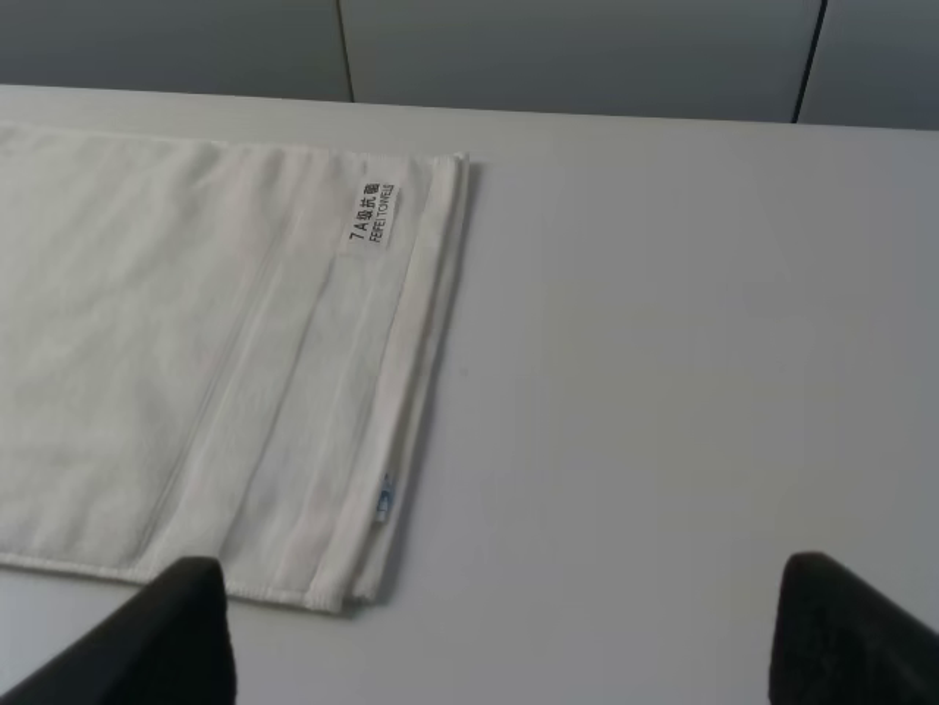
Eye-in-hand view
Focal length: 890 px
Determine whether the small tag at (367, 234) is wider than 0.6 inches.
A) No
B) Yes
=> B
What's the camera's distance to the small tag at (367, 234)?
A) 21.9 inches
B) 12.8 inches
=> A
